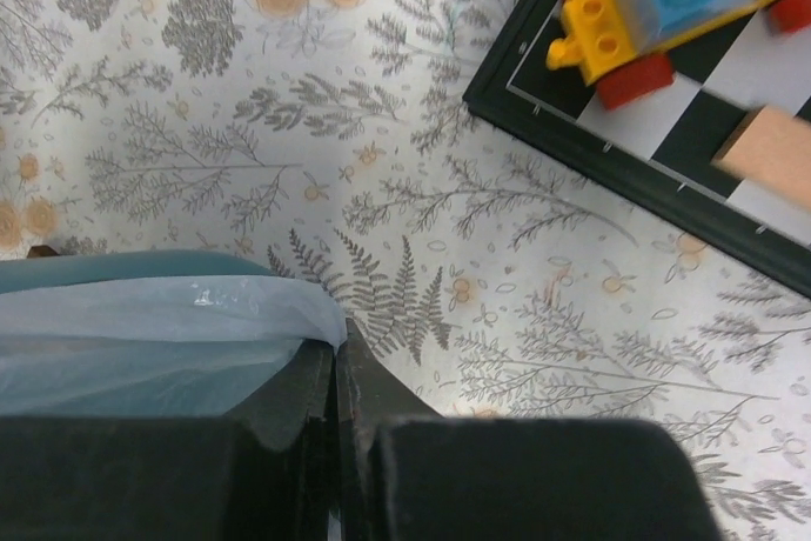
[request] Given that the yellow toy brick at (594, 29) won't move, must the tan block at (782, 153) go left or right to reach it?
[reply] Left.
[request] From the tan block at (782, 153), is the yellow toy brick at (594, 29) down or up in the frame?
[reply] Up.
